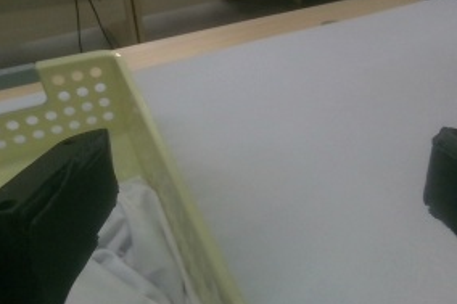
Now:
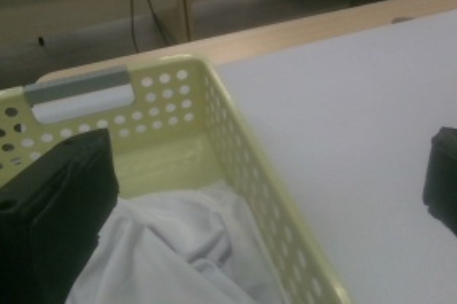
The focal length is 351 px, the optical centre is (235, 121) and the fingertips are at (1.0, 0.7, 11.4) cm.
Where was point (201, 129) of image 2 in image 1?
[123, 128]
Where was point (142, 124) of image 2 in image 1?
[57, 124]
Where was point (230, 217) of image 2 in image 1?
[135, 208]
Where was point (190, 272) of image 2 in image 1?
[91, 263]
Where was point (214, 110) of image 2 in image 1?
[129, 106]
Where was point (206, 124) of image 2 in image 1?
[126, 122]
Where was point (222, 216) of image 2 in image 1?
[124, 205]
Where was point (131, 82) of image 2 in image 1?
[41, 81]
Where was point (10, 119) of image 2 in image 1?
out of view
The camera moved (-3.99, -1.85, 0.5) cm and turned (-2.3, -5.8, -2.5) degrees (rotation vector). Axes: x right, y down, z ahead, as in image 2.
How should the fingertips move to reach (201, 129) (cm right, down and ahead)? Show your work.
In image 1: (123, 128)
Lens distortion: small
Corrected for the turn = (123, 128) rotated by (2.3, 5.8, 2.5) degrees = (161, 110)
Parallax in x = 161 - 201 = -40 px
Pixels from centre = 161 - 235 = -74 px
Depth = (focal length * move right - pixels from centre * move ahead) / parallax = (351 * (-3.99) - (-74) * 0.5) / (-40) = (-1400.49 - (-37)) / (-40) = -1363.49 / (-40) = 34.1 cm
Right of the camera = (x - centre x) * depth / focal length = (201 - 235) * 34.1 / 351 = -3.3 cm
Down from the camera = (y - centre y) * depth / focal length = (129 - 121) * 34.1 / 351 = 0.8 cm
From the fingertips = (right, down, depth) - fingertips = (-3.3, 0.8, 34.1) - (1.0, 0.7, 11.4) = (-4.3, 0.1, 22.7) cm
Between the fingers? no
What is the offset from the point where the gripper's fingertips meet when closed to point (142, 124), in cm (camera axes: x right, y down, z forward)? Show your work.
In image 1: (57, 124)
Lens distortion: small
Corrected for the turn = (57, 124) rotated by (2.3, 5.8, 2.5) degrees = (100, 103)
Parallax in x = 100 - 142 = -42 px
Pixels from centre = 100 - 235 = -135 px
Depth = (focal length * move right - pixels from centre * move ahead) / parallax = (351 * (-3.99) - (-135) * 0.5) / (-42) = (-1400.49 - (-67.5)) / (-42) = -1332.99 / (-42) = 31.7 cm
Right of the camera = (x - centre x) * depth / focal length = (142 - 235) * 31.7 / 351 = -8.4 cm
Down from the camera = (y - centre y) * depth / focal length = (124 - 121) * 31.7 / 351 = 0.3 cm
From the fingertips = (right, down, depth) - fingertips = (-8.4, 0.3, 31.7) - (1.0, 0.7, 11.4) = (-9.4, -0.4, 20.3) cm
Between the fingers? no
